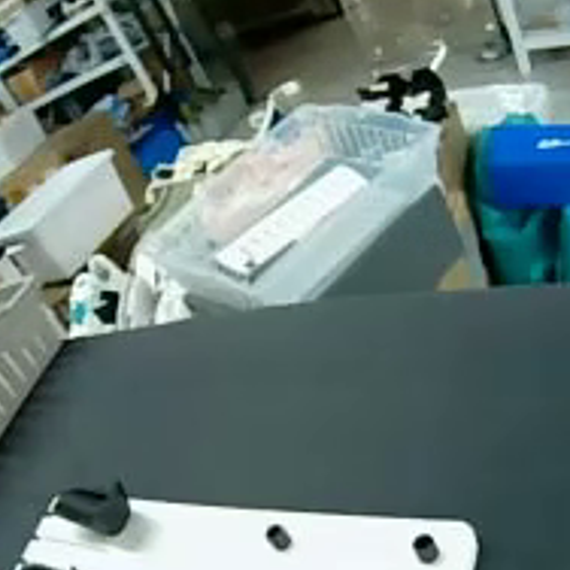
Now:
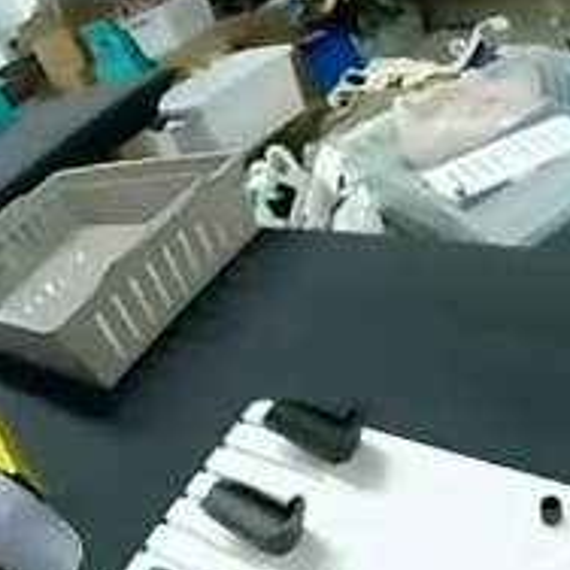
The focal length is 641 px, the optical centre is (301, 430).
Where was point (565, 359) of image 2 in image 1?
[299, 399]
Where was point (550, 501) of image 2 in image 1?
[275, 529]
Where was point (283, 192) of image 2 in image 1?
[107, 298]
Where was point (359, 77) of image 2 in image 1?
[168, 170]
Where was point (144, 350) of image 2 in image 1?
out of view
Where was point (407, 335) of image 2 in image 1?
[171, 411]
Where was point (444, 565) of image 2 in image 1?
out of view
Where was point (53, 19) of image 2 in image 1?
out of view
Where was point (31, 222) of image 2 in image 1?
out of view
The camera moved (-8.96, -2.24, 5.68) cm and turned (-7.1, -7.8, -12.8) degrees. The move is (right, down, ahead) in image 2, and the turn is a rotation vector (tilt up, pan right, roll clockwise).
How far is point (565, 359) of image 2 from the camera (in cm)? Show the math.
Match in image 1: (299, 399)
Lens distortion: too large to triangulate
Depth by eye ≈ 35.2 cm
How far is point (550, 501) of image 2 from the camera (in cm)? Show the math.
Match in image 1: (275, 529)
Lens distortion: too large to triangulate
Depth by eye ≈ 27.7 cm
